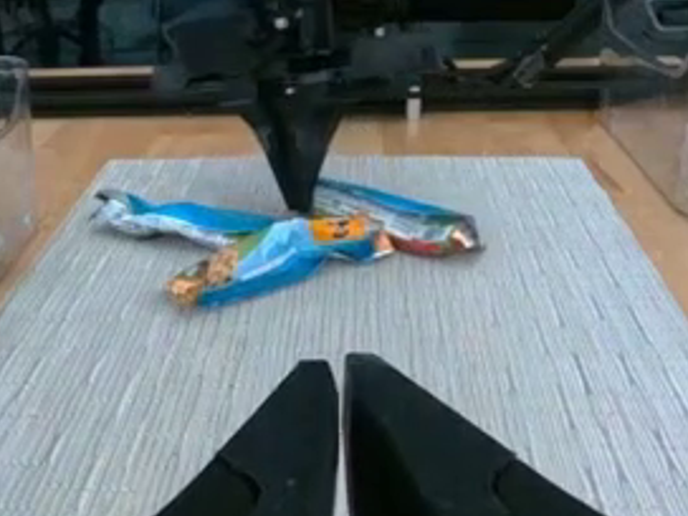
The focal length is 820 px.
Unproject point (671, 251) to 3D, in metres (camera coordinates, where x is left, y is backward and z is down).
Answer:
(-0.189, -0.496, -0.004)

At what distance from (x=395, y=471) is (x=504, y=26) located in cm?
104.9

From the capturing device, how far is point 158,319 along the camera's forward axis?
1.375ft

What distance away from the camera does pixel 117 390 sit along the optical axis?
365 millimetres

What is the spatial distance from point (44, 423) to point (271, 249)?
0.513ft

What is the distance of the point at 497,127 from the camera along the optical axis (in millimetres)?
703

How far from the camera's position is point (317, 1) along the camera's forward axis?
451mm

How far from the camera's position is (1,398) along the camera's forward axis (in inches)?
14.10

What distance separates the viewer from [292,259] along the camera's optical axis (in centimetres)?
44.9

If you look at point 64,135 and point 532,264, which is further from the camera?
point 64,135

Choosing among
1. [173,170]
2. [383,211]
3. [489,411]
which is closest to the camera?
[489,411]

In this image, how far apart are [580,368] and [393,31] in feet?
0.687

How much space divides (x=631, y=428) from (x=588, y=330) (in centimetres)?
7.7

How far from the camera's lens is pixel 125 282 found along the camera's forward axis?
455 mm

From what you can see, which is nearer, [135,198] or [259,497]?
[259,497]

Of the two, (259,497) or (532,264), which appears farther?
(532,264)

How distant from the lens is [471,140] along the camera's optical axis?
0.670 meters

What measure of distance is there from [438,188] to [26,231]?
0.913 feet

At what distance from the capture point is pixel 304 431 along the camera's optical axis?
80 millimetres

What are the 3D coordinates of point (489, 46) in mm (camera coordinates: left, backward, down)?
(-148, -861, -219)

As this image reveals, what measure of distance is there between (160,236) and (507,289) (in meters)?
0.211

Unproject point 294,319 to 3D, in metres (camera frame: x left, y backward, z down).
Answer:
(0.026, -0.421, 0.032)

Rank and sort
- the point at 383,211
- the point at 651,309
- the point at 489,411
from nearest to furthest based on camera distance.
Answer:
the point at 489,411, the point at 651,309, the point at 383,211
